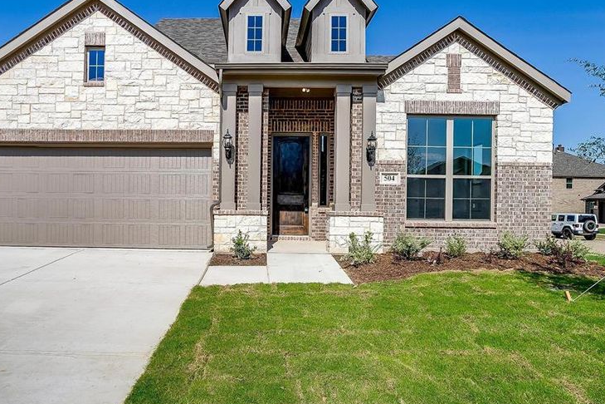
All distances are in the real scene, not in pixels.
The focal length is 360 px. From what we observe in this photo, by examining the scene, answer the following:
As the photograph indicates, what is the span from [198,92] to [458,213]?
7.39m

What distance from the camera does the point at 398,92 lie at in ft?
30.2

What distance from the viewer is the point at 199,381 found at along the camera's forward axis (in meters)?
3.17

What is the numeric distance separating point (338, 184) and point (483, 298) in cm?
420

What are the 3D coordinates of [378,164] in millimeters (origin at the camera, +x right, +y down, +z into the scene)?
(1922, -966, 9134)

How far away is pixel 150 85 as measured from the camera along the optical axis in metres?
9.05

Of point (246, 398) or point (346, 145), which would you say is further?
point (346, 145)

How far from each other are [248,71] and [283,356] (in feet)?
22.4

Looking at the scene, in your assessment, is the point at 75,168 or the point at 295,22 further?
the point at 295,22

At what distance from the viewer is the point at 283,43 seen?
10371 mm

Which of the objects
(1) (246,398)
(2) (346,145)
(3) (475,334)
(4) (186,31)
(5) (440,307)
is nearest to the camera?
(1) (246,398)

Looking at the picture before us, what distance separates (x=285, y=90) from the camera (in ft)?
30.1

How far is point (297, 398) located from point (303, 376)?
1.07 feet

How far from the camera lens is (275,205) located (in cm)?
1057

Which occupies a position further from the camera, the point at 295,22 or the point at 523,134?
the point at 295,22

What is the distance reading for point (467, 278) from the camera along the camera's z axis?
669 cm

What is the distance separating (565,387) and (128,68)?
10.2 m

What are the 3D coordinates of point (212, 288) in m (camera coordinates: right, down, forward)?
(-1.48, 1.42, 5.92)

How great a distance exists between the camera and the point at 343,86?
348 inches

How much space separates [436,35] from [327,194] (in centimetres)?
495

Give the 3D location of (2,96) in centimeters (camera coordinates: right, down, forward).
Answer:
(-760, -269, 902)

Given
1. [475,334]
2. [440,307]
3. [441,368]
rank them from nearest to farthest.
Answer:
[441,368] < [475,334] < [440,307]

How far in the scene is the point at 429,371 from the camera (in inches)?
135
